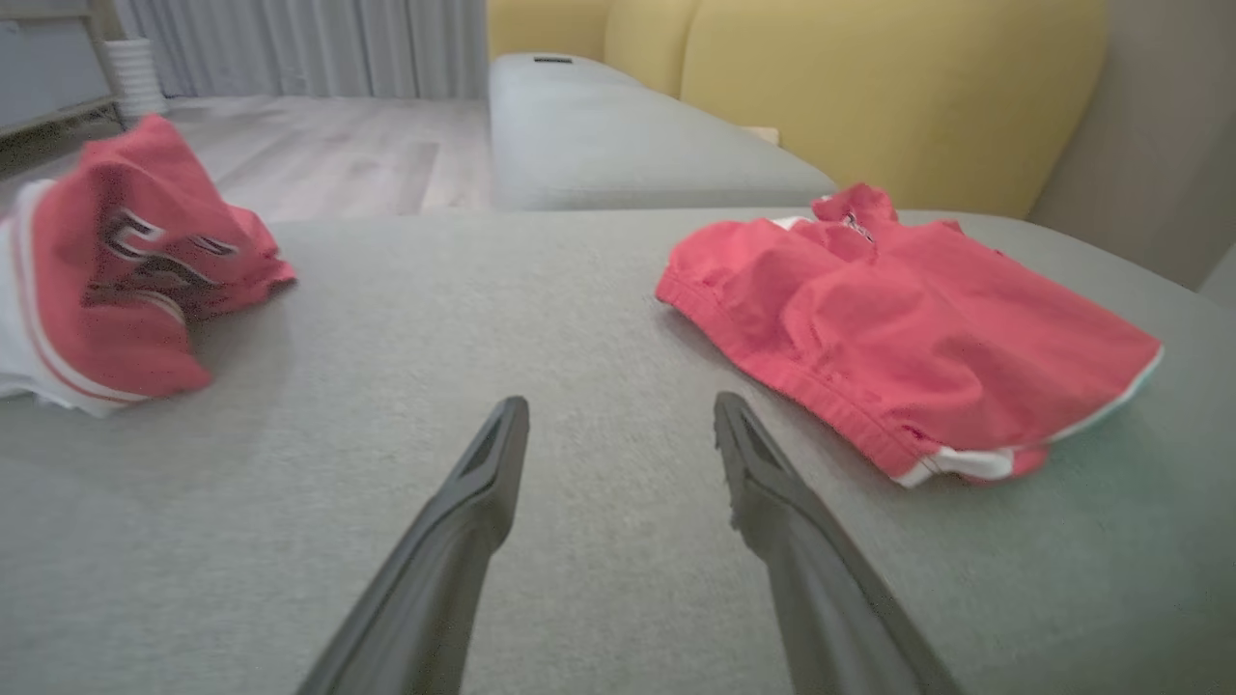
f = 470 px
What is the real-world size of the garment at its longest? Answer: That's around 24.6 cm.
